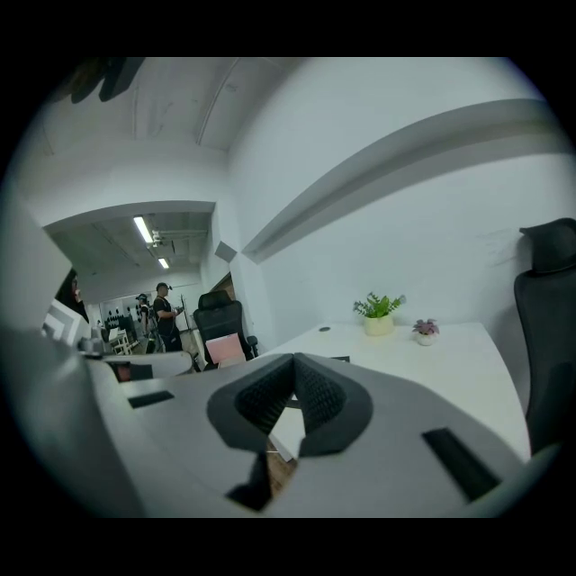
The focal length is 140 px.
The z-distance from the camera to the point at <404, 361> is 29 cm.
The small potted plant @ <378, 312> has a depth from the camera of 50 cm.
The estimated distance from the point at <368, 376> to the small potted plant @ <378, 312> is 54 cm.
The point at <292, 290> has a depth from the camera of 103 cm.
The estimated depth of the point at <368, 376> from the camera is 6 cm.
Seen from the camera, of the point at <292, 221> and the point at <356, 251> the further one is the point at <292, 221>.
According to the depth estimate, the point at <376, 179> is 46 cm from the camera.
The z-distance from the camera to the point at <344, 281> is 70 cm.
